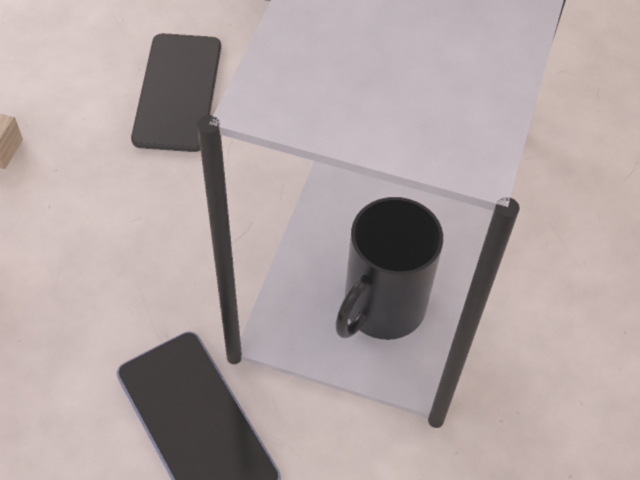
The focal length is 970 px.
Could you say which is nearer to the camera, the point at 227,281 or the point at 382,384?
the point at 227,281

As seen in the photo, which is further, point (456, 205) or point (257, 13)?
point (257, 13)

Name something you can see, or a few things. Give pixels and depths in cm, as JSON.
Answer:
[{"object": "mug", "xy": [392, 248], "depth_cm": 85.5}]

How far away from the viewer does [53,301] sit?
2.849 ft

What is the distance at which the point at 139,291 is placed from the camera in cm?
87.6

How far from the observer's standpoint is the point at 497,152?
0.569 meters

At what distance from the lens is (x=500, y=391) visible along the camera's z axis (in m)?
0.833

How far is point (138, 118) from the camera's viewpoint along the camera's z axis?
97.3cm

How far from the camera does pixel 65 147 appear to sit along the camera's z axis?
0.961 metres

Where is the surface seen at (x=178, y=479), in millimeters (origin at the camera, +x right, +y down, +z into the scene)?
(-113, 192, 775)

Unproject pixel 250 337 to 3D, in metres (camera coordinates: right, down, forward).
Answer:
(-0.061, 0.085, 0.846)

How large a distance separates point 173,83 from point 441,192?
0.512 m

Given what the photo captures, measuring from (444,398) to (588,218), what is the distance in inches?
10.87

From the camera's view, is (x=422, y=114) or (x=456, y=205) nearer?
(x=422, y=114)

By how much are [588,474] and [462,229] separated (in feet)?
0.819

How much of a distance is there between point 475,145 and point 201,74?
19.66 inches

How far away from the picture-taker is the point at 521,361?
0.849m

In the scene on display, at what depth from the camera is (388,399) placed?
818 millimetres
